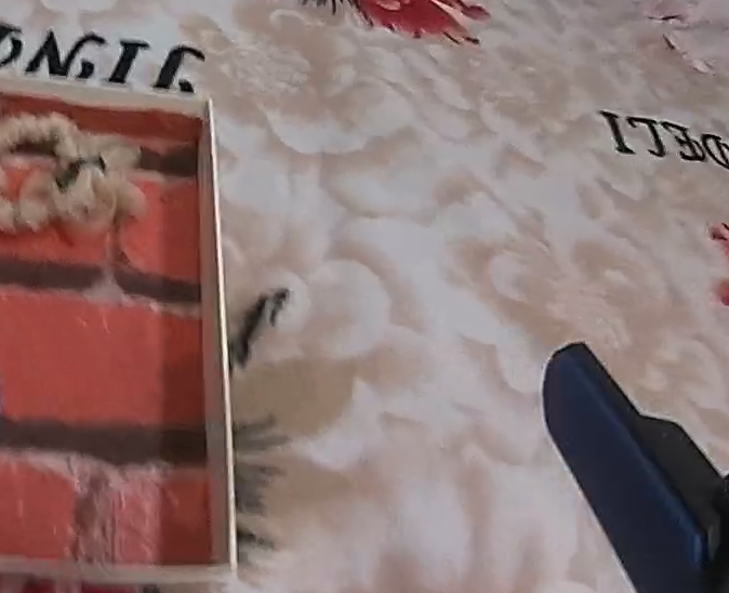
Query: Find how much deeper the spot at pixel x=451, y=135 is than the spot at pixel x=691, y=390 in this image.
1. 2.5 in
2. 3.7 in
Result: 1.
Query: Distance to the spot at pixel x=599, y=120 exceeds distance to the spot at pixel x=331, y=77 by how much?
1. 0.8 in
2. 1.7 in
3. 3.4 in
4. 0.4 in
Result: 3.
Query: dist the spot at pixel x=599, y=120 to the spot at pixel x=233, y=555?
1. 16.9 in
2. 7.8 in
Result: 1.
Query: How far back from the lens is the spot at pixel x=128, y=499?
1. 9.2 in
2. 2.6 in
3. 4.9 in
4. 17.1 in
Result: 1.
